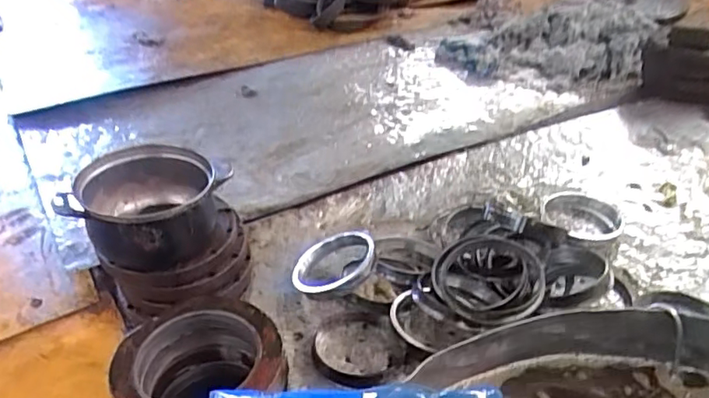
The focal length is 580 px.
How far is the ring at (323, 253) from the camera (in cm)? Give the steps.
Endpoints: (291, 277), (376, 255)
Actual size: about 17.7 cm
Apparent size = sqrt((376 - 291)^2 + (277 - 255)^2) = 88 px
Depth = focal length * actual size / apparent size = 580 * 17.7 / 88 = 116.7 cm
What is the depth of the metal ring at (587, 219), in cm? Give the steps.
Endpoints: (542, 201), (623, 232)
Actual size: about 19.0 cm
Apparent size = sqrt((623 - 542)^2 + (232 - 201)^2) = 87 px
Depth = focal length * actual size / apparent size = 580 * 19.0 / 87 = 126.7 cm
